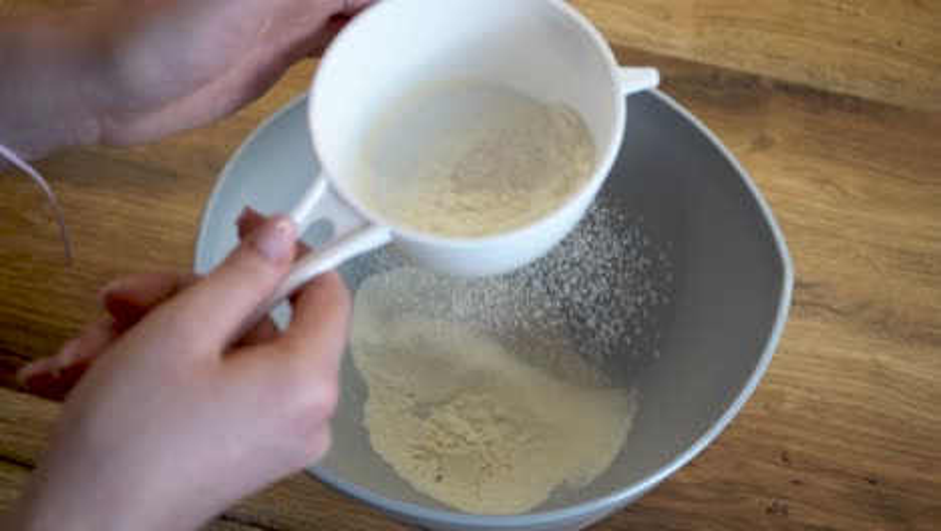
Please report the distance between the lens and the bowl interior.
About 649 mm

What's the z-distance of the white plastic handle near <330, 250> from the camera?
About 521 mm

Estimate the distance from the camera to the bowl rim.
About 554 mm

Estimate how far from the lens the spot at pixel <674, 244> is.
About 662 mm

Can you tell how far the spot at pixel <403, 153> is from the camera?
About 622 mm

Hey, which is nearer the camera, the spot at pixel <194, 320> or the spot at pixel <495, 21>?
The spot at pixel <194, 320>

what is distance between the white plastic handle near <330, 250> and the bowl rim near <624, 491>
About 147 mm

